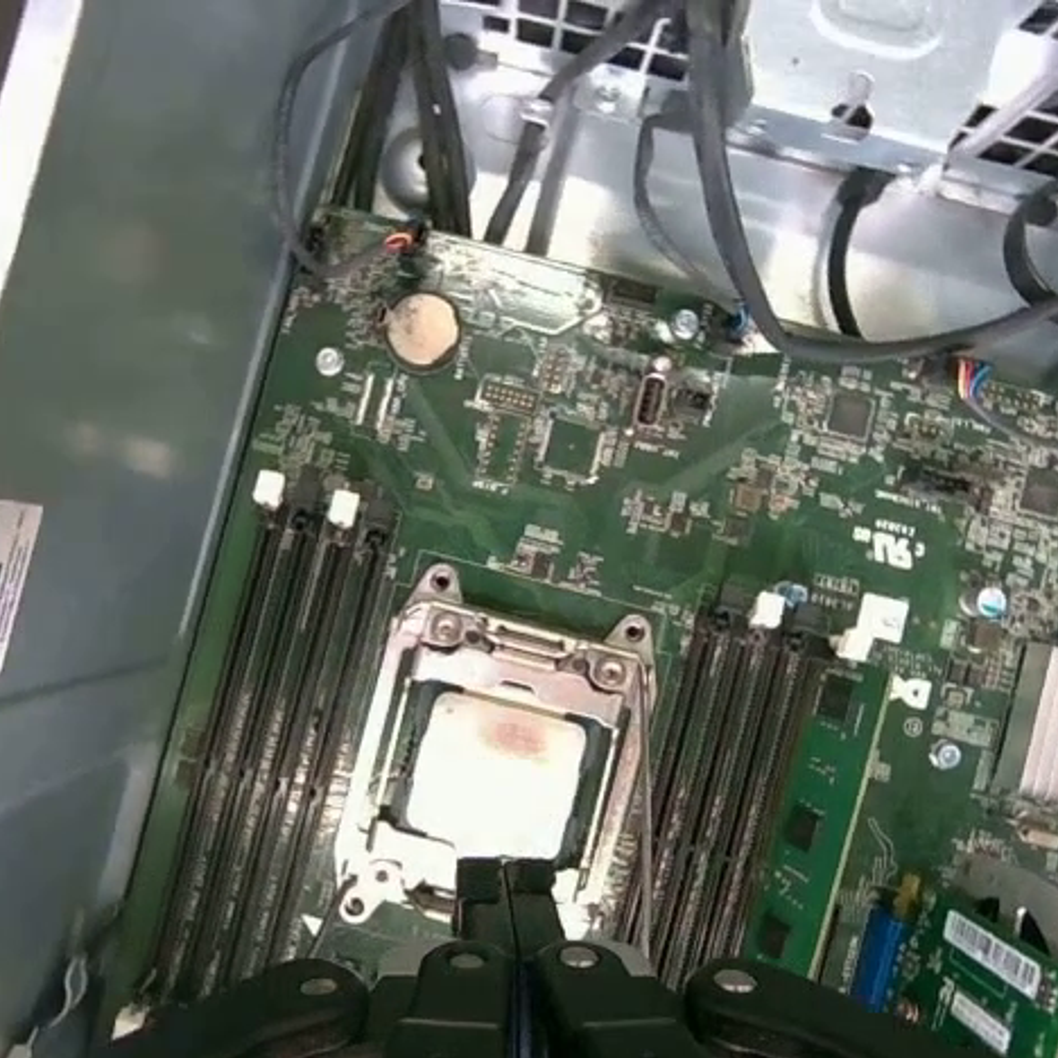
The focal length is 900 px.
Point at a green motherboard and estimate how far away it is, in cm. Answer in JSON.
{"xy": [844, 564], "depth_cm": 25.0}
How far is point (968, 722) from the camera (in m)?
0.25
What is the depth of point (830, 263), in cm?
25.8
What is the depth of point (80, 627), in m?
0.18
